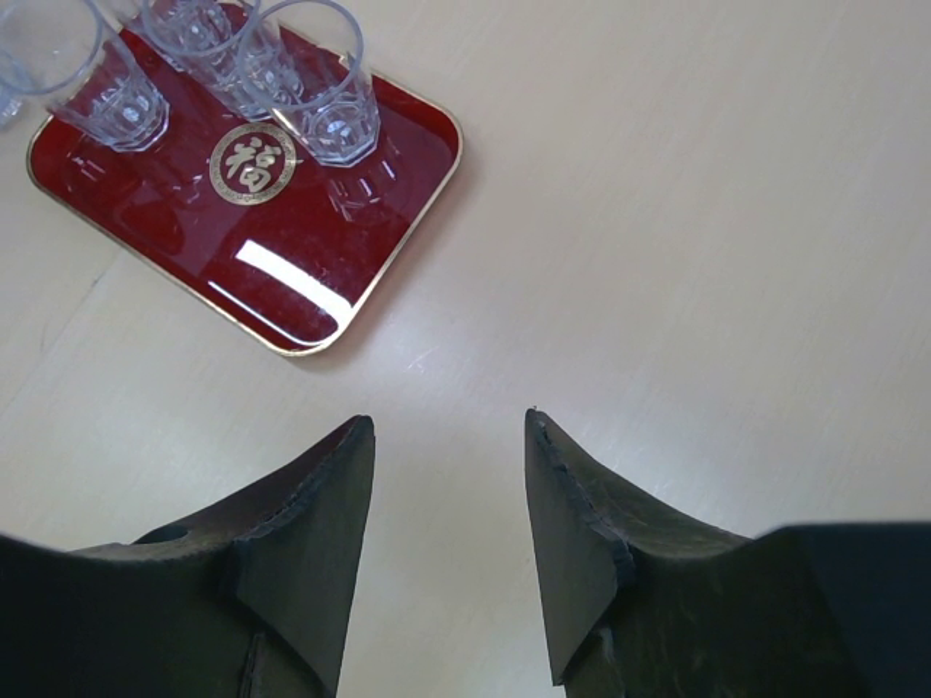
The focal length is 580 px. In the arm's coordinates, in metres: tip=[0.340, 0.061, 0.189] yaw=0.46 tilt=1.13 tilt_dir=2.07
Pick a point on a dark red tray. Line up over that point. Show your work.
Dark red tray: pixel (285, 258)
Where the gripper would land: (485, 466)
Offset right in the image ≈ -0.114 m
Offset up in the image ≈ 0.120 m
Image right, in the arm's axes = (cos(yaw), sin(yaw)) = (cos(0.46), sin(0.46)) = (0.896, 0.444)
Image up, in the arm's axes = (-sin(yaw), cos(yaw)) = (-0.444, 0.896)
Move = offset right × image right + offset up × image up = -0.114 × (0.896, 0.444) + 0.120 × (-0.444, 0.896) = (-0.155, 0.057) m
Target = tip + move = (0.340, 0.061) + (-0.155, 0.057) = (0.185, 0.118) m
Distance to move = √((-0.155)² + 0.057²) = 0.165 m
Lined up to begin with (within 0.02 m)? 0.165 ≥ 0.02, so no
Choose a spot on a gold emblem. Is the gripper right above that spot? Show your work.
Gold emblem: pixel (253, 160)
Where the gripper would land: (485, 466)
Offset right in the image ≈ -0.138 m
Offset up in the image ≈ 0.185 m
Image right, in the arm's axes = (cos(yaw), sin(yaw)) = (cos(0.46), sin(0.46)) = (0.896, 0.444)
Image up, in the arm's axes = (-sin(yaw), cos(yaw)) = (-0.444, 0.896)
Move = offset right × image right + offset up × image up = -0.138 × (0.896, 0.444) + 0.185 × (-0.444, 0.896) = (-0.206, 0.104) m
Target = tip + move = (0.340, 0.061) + (-0.206, 0.104) = (0.134, 0.165) m
Distance to move = √((-0.206)² + 0.104²) = 0.231 m
Lined up (within 0.02 m)? 0.231 ≥ 0.02, so no
